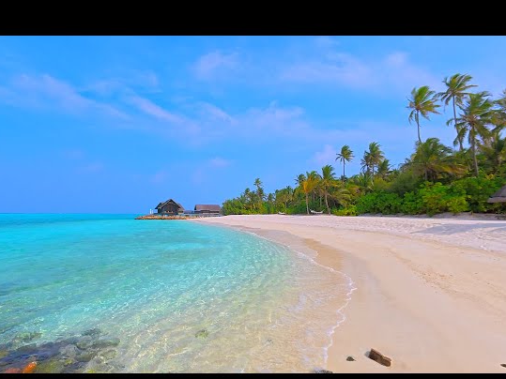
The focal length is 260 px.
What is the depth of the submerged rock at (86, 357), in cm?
387.1
